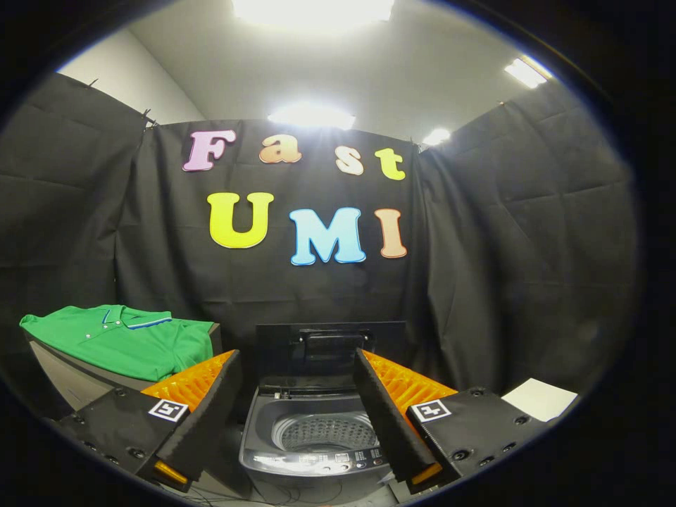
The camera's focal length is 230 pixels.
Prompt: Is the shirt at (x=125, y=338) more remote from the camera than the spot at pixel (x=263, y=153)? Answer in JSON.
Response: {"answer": false}

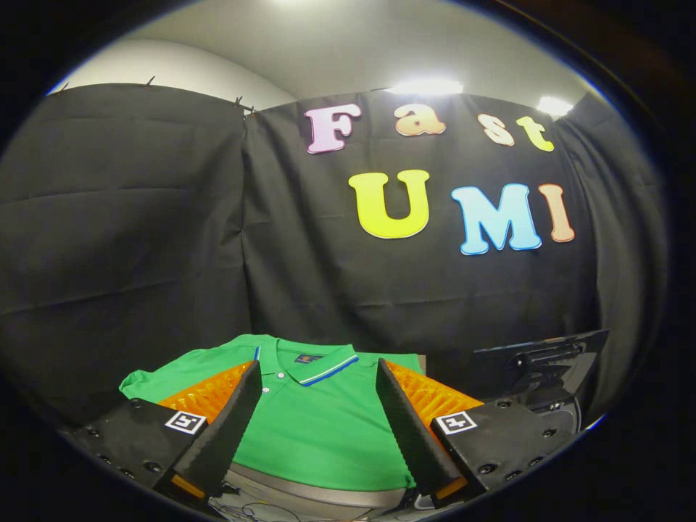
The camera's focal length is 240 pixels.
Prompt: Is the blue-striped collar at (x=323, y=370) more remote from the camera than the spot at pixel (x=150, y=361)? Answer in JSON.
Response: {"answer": false}

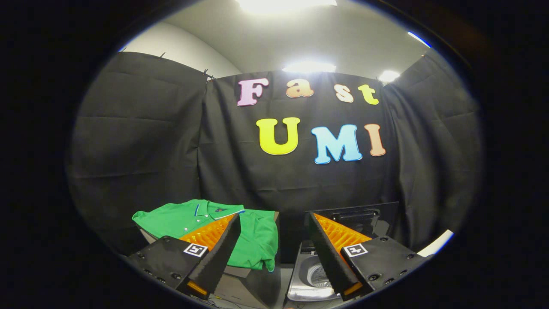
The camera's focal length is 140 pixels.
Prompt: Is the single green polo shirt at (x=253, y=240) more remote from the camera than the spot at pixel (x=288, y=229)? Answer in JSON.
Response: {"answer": false}

